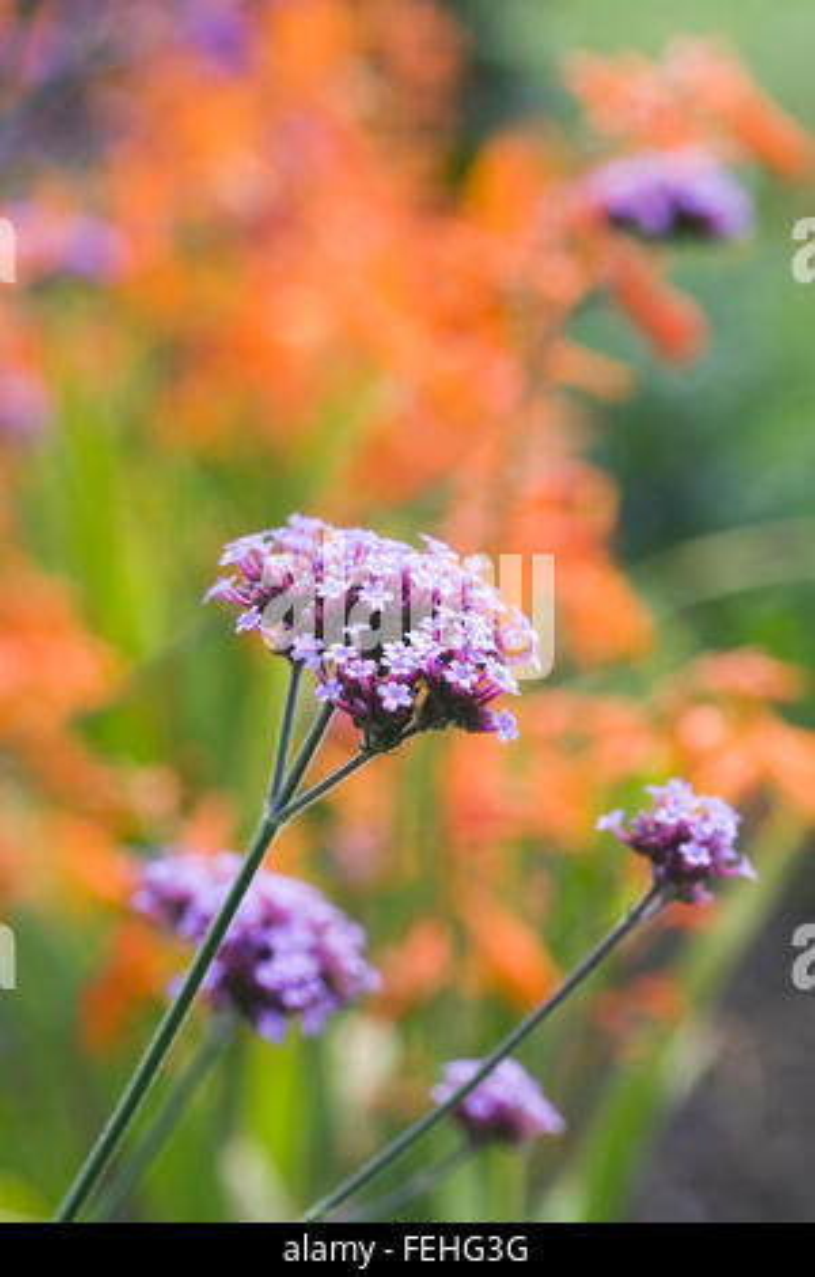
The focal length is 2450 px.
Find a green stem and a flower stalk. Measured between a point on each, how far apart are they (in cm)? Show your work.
Green stem: at (191, 979), depth ≈ 32.5 cm
Flower stalk: at (493, 1058), depth ≈ 34.5 cm
Gap across the image ≈ 4.3 cm
Depth gap = 34.5 - 32.5 = 2.0 cm
Distance = √(gap across the image² + depth gap²) = √(4.3² + 2.0²) = 4.7 cm
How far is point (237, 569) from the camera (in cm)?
34.9
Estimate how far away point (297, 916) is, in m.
0.392
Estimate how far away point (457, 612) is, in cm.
33.4
